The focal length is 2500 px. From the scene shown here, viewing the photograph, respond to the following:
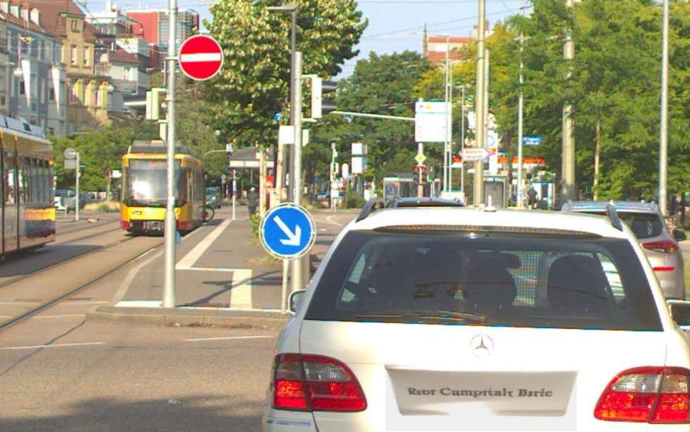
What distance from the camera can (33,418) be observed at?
1663 cm

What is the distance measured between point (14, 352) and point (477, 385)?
555 inches

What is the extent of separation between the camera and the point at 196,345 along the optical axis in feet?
82.6

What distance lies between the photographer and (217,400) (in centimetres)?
1849

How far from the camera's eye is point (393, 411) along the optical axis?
29.9 ft

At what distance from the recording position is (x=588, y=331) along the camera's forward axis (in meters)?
9.17

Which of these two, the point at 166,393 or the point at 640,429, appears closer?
the point at 640,429

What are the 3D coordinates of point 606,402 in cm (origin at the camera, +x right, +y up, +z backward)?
(95, -67, -904)

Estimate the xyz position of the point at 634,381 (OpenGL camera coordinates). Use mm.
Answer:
(1048, -596, -9031)

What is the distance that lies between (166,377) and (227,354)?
10.6ft

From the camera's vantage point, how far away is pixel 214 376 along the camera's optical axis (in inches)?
828

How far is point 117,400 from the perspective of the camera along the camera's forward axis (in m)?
18.1

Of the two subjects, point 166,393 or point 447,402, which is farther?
point 166,393

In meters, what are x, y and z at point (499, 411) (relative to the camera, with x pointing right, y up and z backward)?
(0.56, -0.71, -9.13)

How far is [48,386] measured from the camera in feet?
63.9

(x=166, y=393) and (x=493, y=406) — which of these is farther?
(x=166, y=393)

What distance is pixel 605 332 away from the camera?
916cm

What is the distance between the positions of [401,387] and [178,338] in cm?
1745

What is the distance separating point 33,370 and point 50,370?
0.47 ft

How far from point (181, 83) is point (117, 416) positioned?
55.4 ft

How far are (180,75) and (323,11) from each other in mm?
13123
